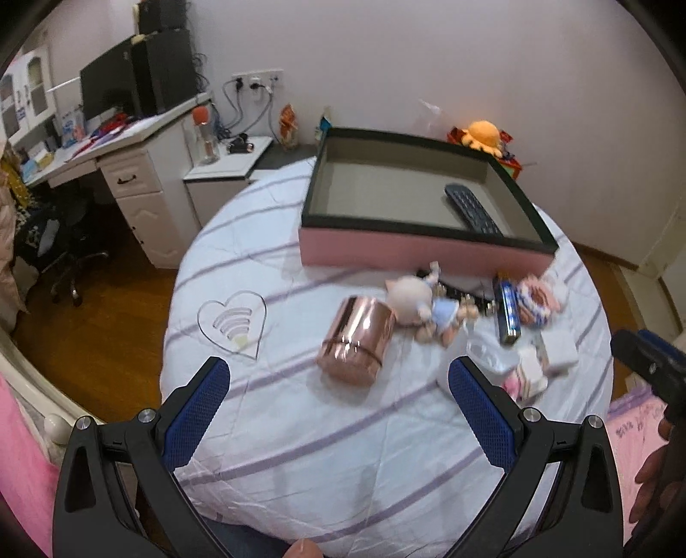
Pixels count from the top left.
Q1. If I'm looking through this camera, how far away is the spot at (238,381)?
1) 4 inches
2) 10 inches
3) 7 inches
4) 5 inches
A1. 3

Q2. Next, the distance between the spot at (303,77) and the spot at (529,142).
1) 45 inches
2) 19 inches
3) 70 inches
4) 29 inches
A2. 1

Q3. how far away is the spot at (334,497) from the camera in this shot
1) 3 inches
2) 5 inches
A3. 2

